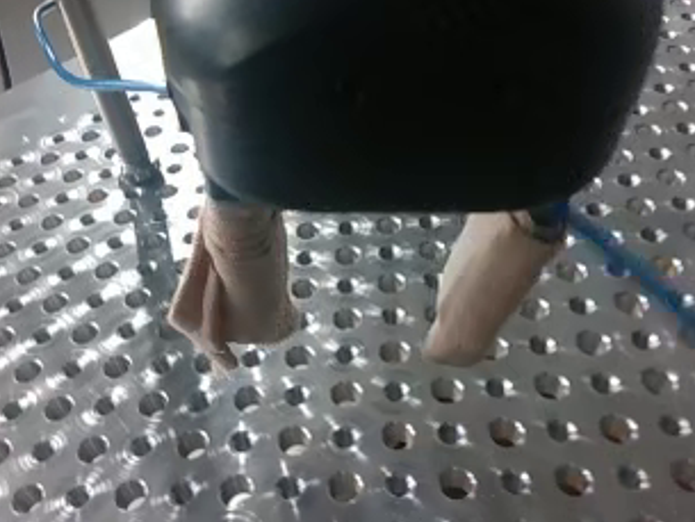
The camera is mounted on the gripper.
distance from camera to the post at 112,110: 256 mm
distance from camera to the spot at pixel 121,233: 255 mm
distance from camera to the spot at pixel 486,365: 199 mm
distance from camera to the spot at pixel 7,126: 316 mm
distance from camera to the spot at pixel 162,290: 233 mm
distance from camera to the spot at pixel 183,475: 183 mm
